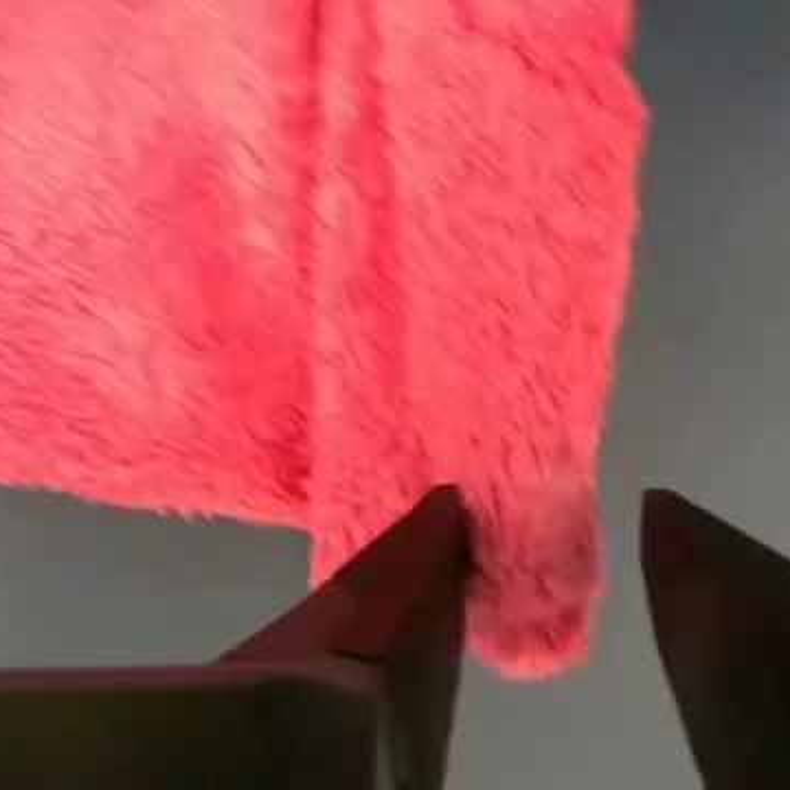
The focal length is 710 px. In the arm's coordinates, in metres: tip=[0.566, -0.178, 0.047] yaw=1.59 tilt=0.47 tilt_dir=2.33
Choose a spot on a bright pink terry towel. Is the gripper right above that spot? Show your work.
Bright pink terry towel: pixel (207, 238)
Going straight down, the gripper lands at: (554, 526)
Gap right in the picture: about -0.049 m
Gap up in the picture: about 0.045 m
Picture right, in the arm's axes = (cos(yaw), sin(yaw)) = (cos(1.59), sin(1.59)) = (-0.019, 1.000)
Picture up, in the arm's axes = (-sin(yaw), cos(yaw)) = (-1.000, -0.019)
Move = gap right * picture right + gap up * picture up = -0.049 * (-0.019, 1.000) + 0.045 * (-1.000, -0.019) = (-0.044, -0.050) m
Goal = tip + move = (0.566, -0.178) + (-0.044, -0.050) = (0.522, -0.228) m
Length of the move = sqrt((-0.044)^2 + (-0.050)^2) = 0.067 m
Lined up (within 0.02 m)? 0.067 >= 0.02, so no
